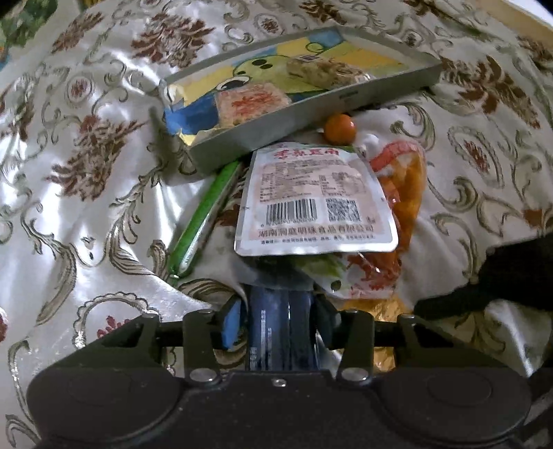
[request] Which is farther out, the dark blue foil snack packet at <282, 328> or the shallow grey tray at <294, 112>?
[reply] the shallow grey tray
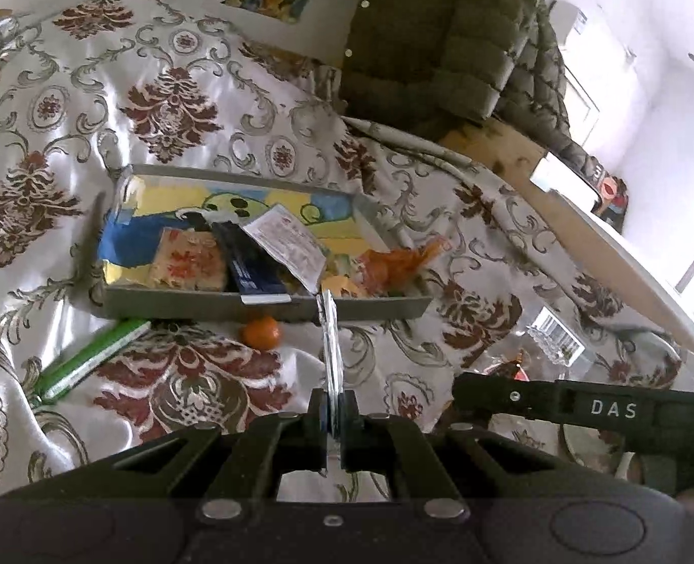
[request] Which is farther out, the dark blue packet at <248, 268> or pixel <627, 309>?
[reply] pixel <627, 309>
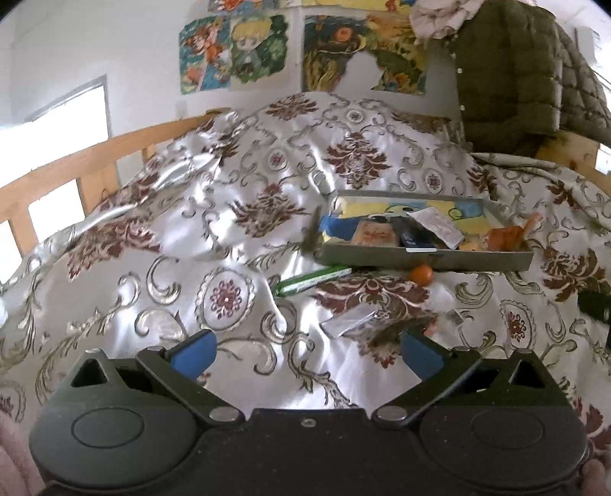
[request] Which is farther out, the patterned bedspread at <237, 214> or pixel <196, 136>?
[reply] pixel <196, 136>
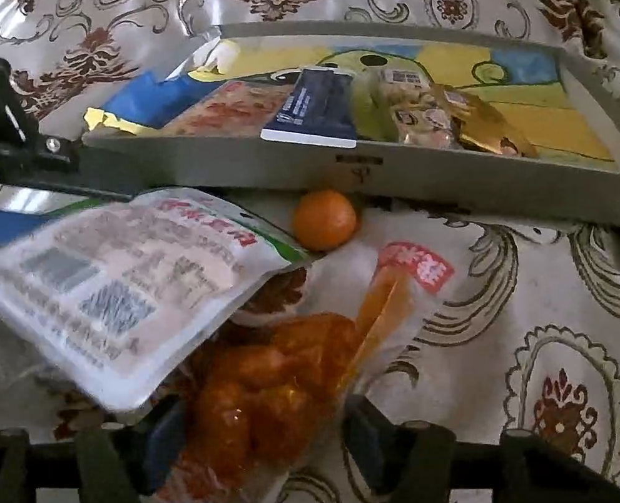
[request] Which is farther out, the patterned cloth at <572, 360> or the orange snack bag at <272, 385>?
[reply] the patterned cloth
